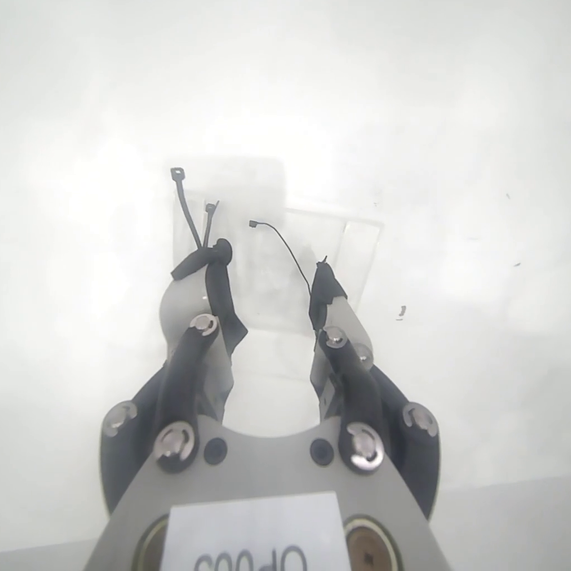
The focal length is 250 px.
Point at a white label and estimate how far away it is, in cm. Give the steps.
Pixel: (289, 533)
Opposite edges: (167, 531), (343, 531)
Size in the image = 343 − 167 = 176 px
Real size ≈ 3.3 cm
Depth = focal length × real size ÷ size in the image = 250 × 3.3 ÷ 176 = 4.7 cm
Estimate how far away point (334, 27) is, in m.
0.12
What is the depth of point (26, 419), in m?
0.21
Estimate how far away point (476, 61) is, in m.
0.13
